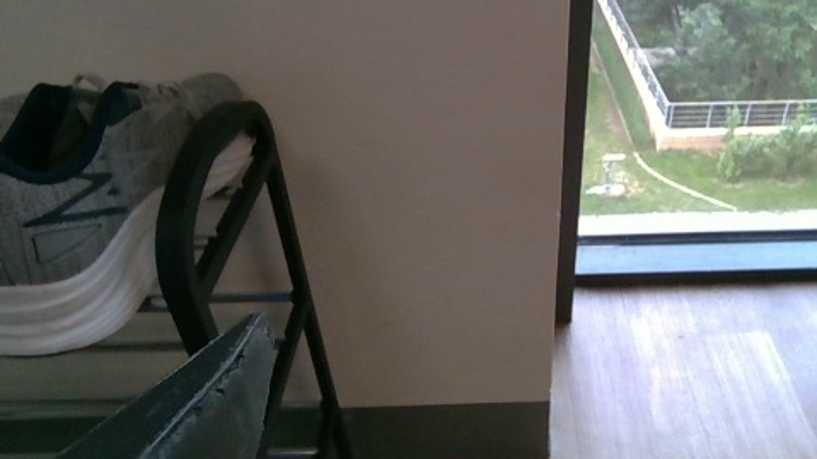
Q1. How far are the gripper fingertips from the end sneaker at [75, 212]? [inches] Leave out the unit.
A1. 13.2

